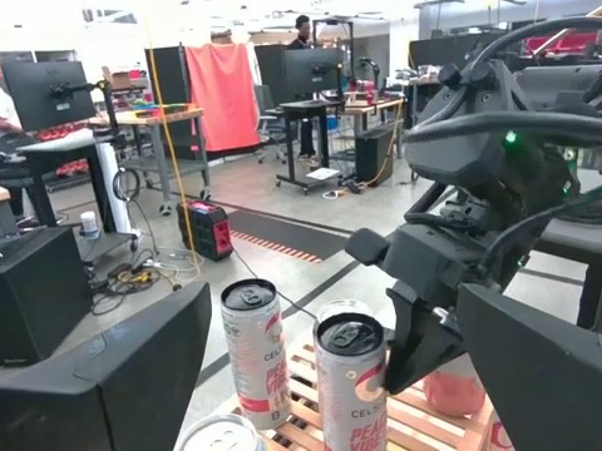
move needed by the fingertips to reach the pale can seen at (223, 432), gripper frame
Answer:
6 cm left, 17 cm down, 12 cm forward
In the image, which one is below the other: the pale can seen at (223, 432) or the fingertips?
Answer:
the pale can seen at (223, 432)
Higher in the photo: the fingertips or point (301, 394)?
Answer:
the fingertips
